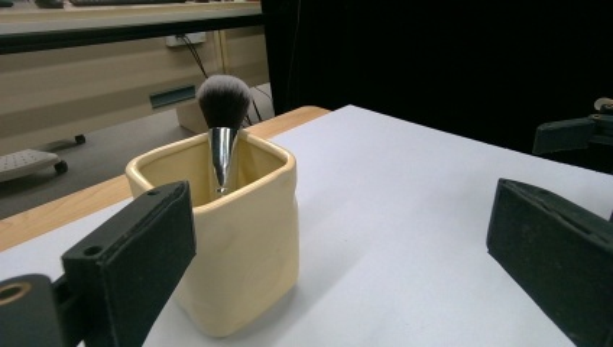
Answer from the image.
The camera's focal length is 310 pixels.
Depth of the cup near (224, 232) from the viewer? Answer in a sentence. It's about 15.8 centimeters away.
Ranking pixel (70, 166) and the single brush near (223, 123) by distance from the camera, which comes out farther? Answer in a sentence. Pixel (70, 166) is deeper.
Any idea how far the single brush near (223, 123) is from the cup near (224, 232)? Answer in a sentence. I get 8.1 centimeters.
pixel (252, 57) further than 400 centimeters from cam no
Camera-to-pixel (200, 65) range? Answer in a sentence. It's roughly 139.0 centimeters from the lens.
